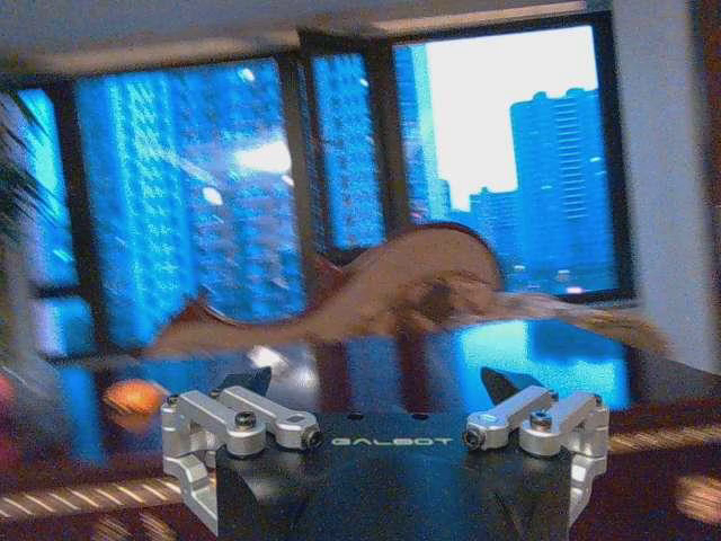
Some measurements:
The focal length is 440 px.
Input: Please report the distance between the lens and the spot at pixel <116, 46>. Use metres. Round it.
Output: The depth is 2.21 metres.
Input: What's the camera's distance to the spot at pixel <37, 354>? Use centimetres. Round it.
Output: It's roughly 228 centimetres from the lens.
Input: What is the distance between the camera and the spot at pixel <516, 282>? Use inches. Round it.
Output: 102 inches or so.
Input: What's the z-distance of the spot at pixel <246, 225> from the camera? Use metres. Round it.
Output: Estimated at 2.52 metres.
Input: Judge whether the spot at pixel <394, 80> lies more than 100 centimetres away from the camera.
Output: yes
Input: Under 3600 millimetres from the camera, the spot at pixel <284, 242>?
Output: yes
